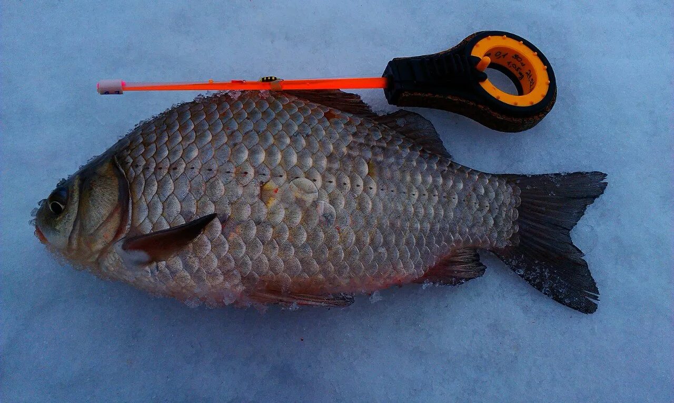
In this image, the depth of the orange rod blank is roughly 11.2 inches.
Judging from the image, the orange rod blank is about 6.4 inches long.
The 3D distance between the orange rod blank near x=246, y=85 and the ice fishing rod near x=430, y=81 comes to 4.0 inches.
